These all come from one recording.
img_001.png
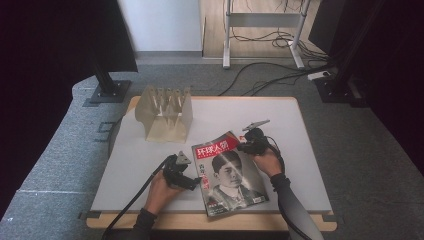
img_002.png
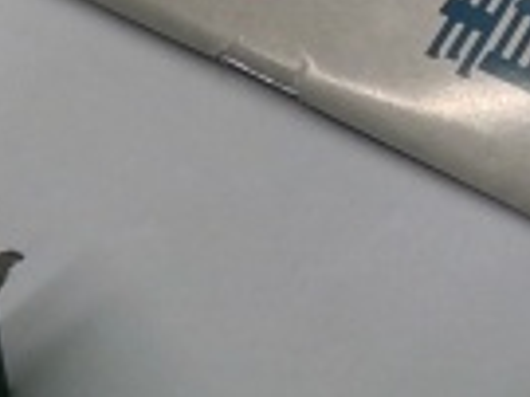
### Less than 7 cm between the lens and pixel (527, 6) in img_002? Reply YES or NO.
NO

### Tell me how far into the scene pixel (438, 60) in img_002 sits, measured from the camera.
Maybe 11.1 cm.

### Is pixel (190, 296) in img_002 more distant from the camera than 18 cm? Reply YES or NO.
NO

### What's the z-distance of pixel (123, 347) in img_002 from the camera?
9.9 cm from the camera.

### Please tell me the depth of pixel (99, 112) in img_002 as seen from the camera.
That's 11.4 cm.

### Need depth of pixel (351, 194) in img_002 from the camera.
About 10.5 cm from the camera.

